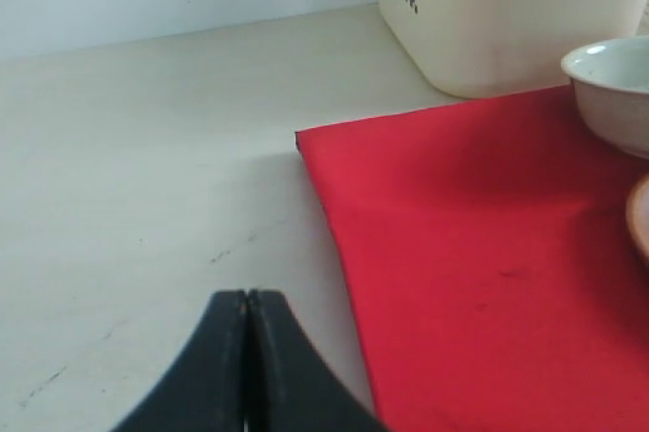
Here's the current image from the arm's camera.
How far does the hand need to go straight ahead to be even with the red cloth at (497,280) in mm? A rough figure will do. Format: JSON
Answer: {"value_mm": 179}
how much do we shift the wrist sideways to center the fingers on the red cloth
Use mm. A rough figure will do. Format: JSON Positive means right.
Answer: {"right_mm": 128}
